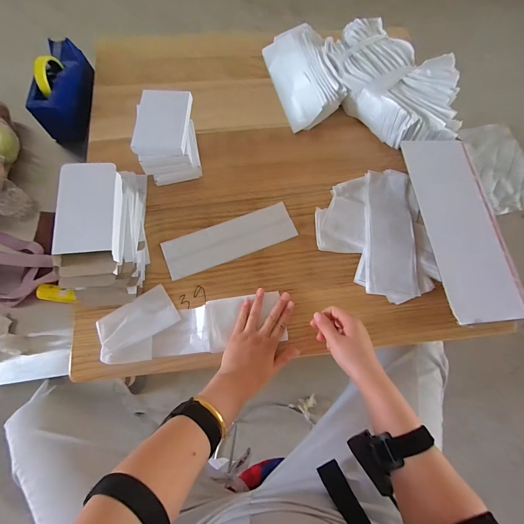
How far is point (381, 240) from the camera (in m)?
0.547
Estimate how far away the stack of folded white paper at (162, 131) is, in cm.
53.7
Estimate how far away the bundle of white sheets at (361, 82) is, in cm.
63.0
